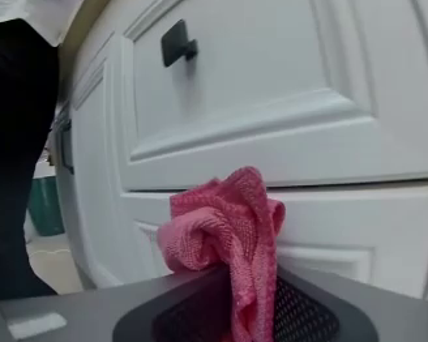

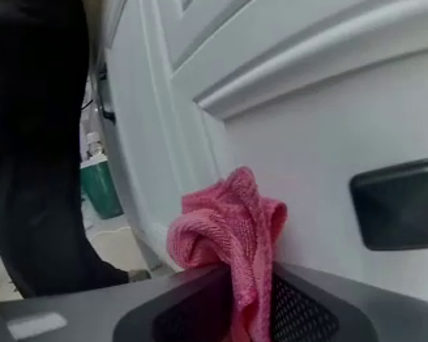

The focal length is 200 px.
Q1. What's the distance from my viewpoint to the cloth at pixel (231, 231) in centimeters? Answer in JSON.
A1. {"answer_cm": 9.9}

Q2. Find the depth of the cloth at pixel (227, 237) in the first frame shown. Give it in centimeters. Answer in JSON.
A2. {"answer_cm": 9.7}

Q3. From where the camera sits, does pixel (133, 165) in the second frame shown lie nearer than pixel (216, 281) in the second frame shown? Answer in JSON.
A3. {"answer": false}

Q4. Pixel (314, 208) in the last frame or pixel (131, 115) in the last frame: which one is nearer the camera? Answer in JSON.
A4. {"answer": "pixel (314, 208) in the last frame"}

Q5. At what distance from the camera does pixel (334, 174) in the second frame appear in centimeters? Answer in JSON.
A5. {"answer_cm": 7.4}

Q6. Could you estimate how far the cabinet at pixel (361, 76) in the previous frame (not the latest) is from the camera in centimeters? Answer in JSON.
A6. {"answer_cm": 7.3}

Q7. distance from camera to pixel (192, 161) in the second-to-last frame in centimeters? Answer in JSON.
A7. {"answer_cm": 15.9}

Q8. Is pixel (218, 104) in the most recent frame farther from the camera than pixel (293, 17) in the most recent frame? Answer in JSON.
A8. {"answer": true}

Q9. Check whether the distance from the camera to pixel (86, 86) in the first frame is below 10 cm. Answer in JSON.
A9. {"answer": false}

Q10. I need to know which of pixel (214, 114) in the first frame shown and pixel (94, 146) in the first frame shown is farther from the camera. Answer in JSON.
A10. {"answer": "pixel (94, 146) in the first frame shown"}

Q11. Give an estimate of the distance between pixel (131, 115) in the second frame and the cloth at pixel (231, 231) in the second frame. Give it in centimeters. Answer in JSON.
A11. {"answer_cm": 26.8}

